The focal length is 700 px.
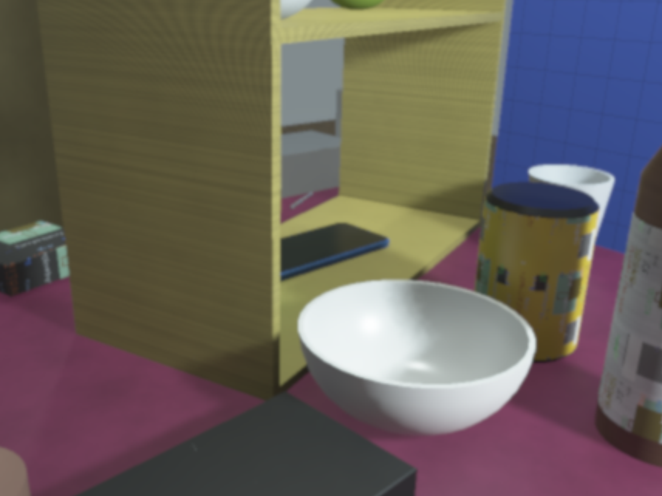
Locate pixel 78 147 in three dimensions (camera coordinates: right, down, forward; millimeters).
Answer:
(-161, -64, 441)

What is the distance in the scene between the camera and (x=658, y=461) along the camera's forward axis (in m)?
0.377

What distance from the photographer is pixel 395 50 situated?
0.738 m

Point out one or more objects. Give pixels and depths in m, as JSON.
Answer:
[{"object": "can", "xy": [539, 258], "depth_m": 0.449}, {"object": "box", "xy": [14, 258], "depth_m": 0.558}, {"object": "phone", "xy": [325, 248], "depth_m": 0.634}]

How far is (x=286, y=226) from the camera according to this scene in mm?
714

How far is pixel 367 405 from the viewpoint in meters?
0.361

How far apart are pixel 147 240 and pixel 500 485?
250mm

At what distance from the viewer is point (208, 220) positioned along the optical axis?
0.405 m

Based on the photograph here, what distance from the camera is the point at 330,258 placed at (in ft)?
2.006

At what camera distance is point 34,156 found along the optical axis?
222.8 cm

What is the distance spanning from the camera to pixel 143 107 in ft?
1.326

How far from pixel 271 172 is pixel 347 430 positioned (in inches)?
5.58

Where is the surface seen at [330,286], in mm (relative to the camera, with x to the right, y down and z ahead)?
(-1, 32, 573)

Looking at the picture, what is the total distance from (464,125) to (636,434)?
41.5 cm
